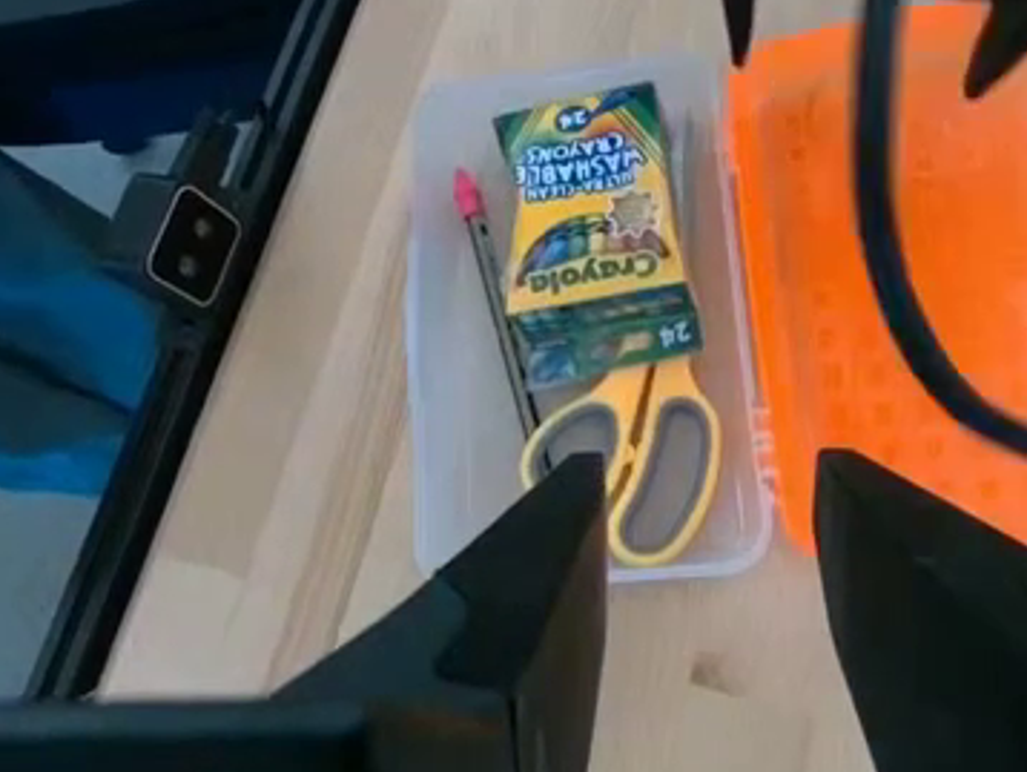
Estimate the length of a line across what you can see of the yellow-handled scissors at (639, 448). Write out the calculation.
Physical size ≈ 6.7 cm
Edge pixels: (580, 399), (707, 506)
Apparent size = sqrt((707 - 580)^2 + (506 - 399)^2) = 166 px
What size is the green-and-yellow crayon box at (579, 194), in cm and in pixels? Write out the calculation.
Physical size ≈ 11.6 cm
Edge pixels: (563, 100), (611, 369)
Apparent size = sqrt((611 - 563)^2 + (369 - 100)^2) = 273 px
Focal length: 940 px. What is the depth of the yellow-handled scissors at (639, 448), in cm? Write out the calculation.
Distance from the camera = focal length * physical size / apparent size = 940 * 6.7 / 166 = 37.9 cm
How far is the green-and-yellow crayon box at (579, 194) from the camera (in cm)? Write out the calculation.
Distance from the camera = focal length * physical size / apparent size = 940 * 11.6 / 273 = 39.9 cm
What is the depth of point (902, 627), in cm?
8.5
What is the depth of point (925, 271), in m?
0.385
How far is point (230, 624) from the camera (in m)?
0.383
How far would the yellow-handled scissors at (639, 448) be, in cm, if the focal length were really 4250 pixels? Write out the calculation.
Distance from the camera = focal length * physical size / apparent size = 4250 * 6.7 / 166 = 171.5 cm
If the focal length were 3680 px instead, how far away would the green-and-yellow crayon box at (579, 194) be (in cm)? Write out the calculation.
Distance from the camera = focal length * physical size / apparent size = 3680 * 11.6 / 273 = 156.4 cm
